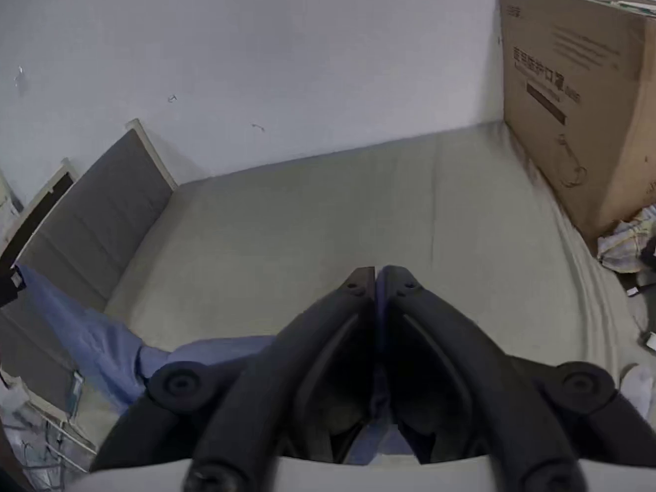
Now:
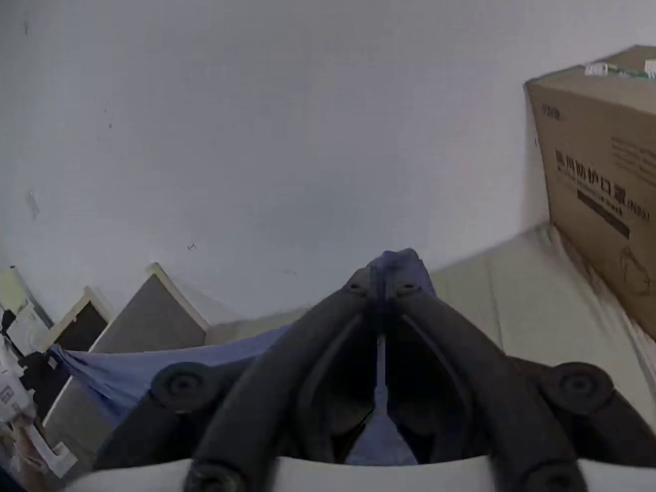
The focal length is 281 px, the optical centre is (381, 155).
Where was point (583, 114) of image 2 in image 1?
[537, 8]
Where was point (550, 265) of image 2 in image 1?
[494, 152]
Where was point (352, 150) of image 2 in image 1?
[330, 12]
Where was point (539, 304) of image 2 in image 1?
[476, 178]
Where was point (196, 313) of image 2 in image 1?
[166, 172]
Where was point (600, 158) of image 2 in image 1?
[546, 48]
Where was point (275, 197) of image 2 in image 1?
[256, 49]
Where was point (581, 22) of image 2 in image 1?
out of view
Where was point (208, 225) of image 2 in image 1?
[191, 76]
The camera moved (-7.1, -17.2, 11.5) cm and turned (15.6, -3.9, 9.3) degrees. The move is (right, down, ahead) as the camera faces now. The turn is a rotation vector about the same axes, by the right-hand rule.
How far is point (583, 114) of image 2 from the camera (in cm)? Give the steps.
Match in image 1: (537, 8)
Lens distortion: too large to triangulate
Depth by eye ~ 52.3 cm
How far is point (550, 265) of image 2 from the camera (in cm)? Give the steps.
Match in image 1: (494, 152)
Lens distortion: too large to triangulate
Depth by eye ~ 70.0 cm
